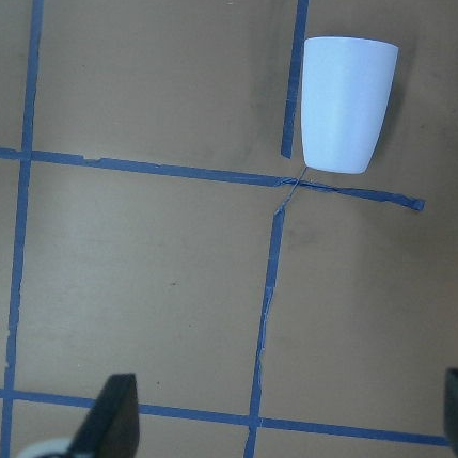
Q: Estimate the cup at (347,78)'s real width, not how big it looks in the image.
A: 7.0 centimetres, roughly.
